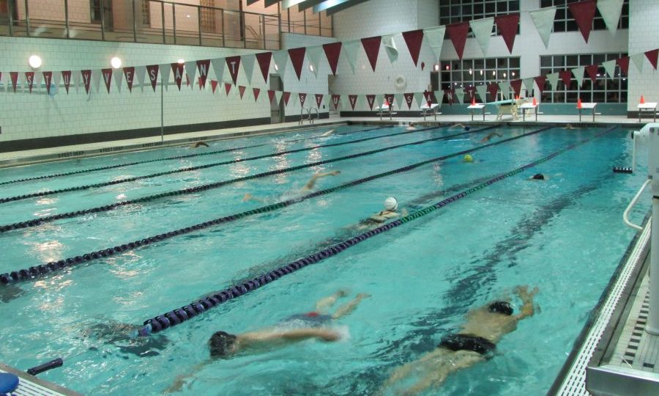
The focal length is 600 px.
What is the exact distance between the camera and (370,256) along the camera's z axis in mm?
5012

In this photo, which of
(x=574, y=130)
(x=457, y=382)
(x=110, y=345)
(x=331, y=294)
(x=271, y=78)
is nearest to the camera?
(x=457, y=382)

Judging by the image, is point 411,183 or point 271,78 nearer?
point 411,183

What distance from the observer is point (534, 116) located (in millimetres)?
20094

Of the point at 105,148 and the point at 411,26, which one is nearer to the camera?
the point at 105,148

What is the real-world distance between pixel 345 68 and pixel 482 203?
17997 mm

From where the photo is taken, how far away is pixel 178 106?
17.0 metres

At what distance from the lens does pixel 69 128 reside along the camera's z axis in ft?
46.8

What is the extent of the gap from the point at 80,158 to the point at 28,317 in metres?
9.15

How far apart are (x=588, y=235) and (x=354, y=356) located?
3.11 meters

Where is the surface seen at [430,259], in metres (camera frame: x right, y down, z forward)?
(0.82, 0.51, 4.89)

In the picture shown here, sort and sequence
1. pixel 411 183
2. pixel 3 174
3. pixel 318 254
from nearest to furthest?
pixel 318 254, pixel 411 183, pixel 3 174

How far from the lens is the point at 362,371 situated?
299 centimetres

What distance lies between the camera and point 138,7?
1566cm

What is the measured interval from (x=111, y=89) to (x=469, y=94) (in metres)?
13.2

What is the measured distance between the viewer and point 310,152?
41.7ft

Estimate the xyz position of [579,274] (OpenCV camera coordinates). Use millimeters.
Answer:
(1810, 554, 4320)

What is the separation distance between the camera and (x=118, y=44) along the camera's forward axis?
15055mm

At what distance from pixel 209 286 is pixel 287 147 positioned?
31.6 feet

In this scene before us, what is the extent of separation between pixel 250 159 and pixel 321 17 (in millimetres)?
13323

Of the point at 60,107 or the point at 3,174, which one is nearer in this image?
the point at 3,174

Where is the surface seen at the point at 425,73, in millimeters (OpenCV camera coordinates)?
(3598, -4673, 22469)

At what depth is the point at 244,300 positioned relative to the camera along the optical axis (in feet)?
13.4
